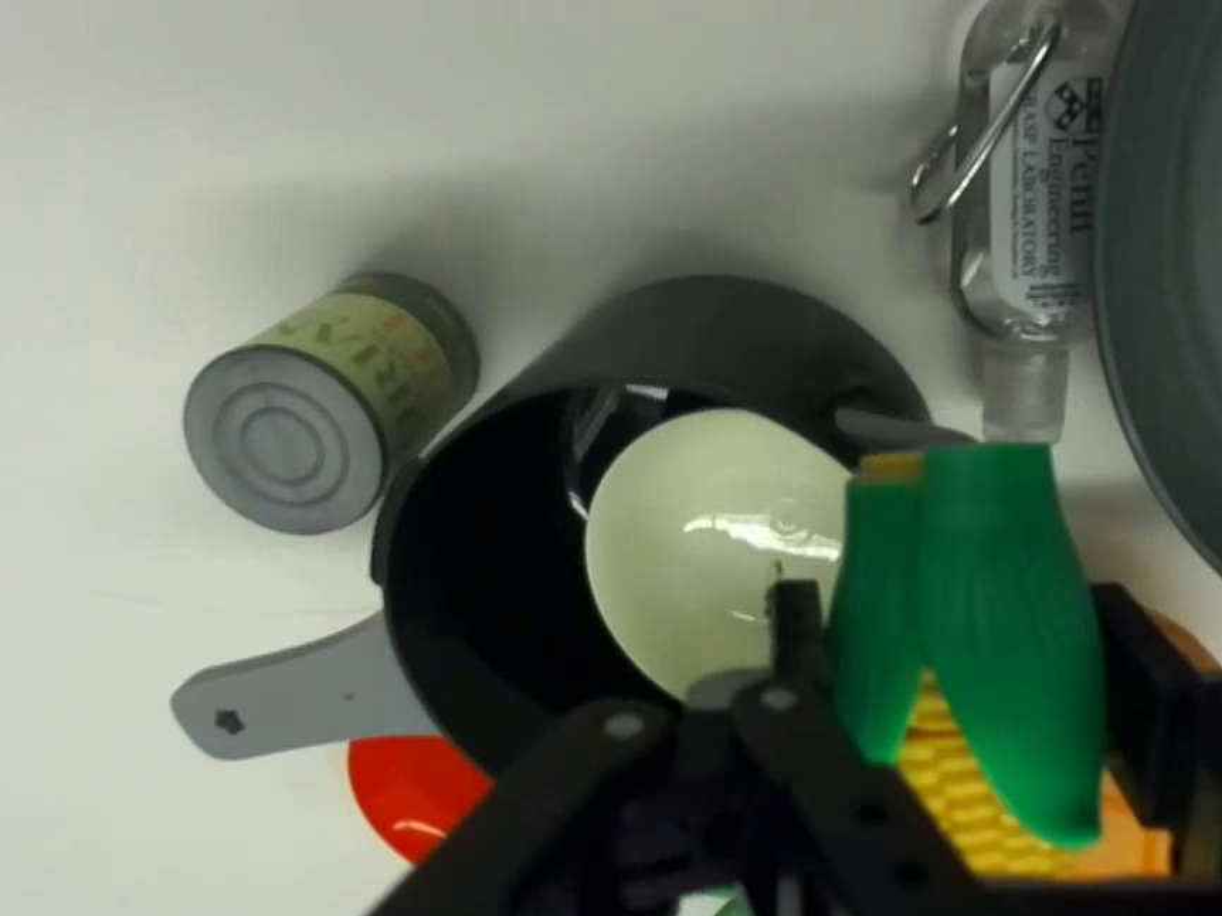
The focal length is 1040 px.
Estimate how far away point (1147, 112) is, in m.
0.215
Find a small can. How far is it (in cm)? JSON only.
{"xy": [328, 399], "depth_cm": 21.5}
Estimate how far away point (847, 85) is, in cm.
23.6
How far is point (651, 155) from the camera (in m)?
0.246
